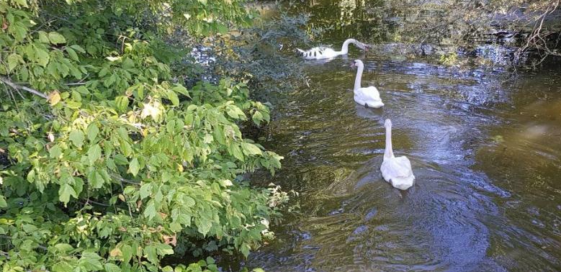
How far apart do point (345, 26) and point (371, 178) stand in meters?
9.29

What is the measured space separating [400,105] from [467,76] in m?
2.09

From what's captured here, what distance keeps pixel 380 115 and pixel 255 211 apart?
5.26 meters

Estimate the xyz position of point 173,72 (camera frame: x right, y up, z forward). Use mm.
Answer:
(-1333, 810, 7127)

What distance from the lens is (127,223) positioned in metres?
4.06

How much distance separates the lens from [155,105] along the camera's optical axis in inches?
131

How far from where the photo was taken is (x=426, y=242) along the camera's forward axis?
6.34m

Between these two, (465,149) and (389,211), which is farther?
(465,149)

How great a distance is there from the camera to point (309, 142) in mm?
8992

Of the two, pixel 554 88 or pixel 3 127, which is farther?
pixel 554 88

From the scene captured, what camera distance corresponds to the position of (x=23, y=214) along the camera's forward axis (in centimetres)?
428

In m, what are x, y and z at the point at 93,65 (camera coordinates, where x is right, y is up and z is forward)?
(-1.51, 0.58, 4.65)

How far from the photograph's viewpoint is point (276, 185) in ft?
24.9

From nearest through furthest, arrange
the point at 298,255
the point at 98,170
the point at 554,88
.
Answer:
1. the point at 98,170
2. the point at 298,255
3. the point at 554,88

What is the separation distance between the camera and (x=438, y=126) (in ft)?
31.0

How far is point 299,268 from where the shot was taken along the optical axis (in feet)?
19.7

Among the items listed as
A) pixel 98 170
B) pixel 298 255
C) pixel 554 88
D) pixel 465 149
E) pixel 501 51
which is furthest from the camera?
pixel 501 51

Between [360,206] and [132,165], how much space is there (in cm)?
450

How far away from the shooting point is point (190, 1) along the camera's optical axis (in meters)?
5.09

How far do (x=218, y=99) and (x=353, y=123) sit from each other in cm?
455

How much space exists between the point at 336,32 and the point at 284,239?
10257 mm

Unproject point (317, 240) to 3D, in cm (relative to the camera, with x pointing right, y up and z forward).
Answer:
(44, -122, 647)

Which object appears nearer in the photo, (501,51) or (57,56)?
(57,56)
